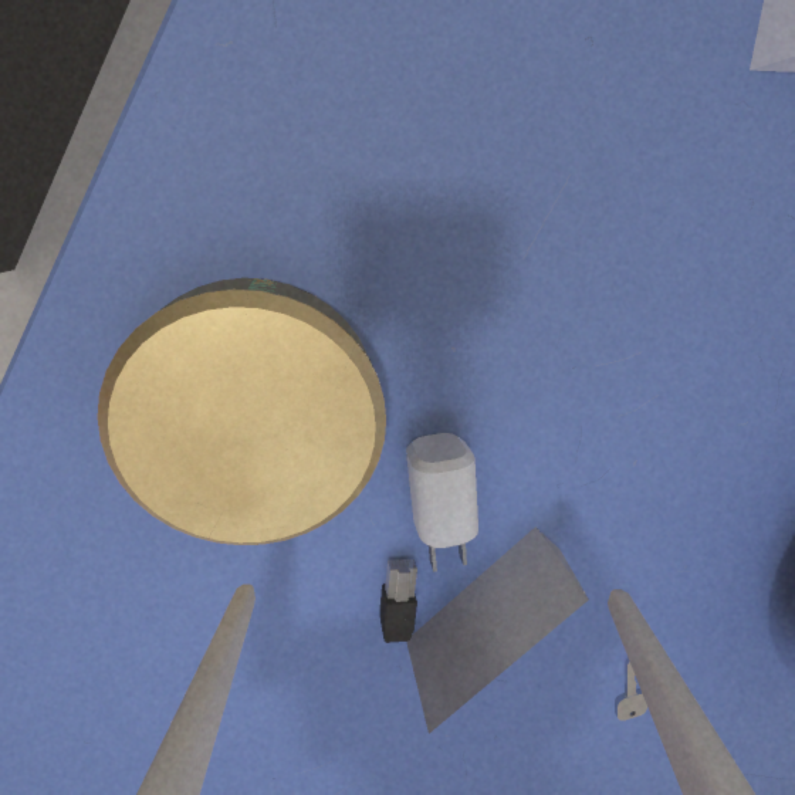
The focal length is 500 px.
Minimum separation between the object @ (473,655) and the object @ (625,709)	8.8 centimeters
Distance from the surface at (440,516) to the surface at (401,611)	5.8 centimeters
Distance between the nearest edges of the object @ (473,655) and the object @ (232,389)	8.9 centimeters
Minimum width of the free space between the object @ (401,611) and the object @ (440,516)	0.6 centimeters
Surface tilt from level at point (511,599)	90 degrees
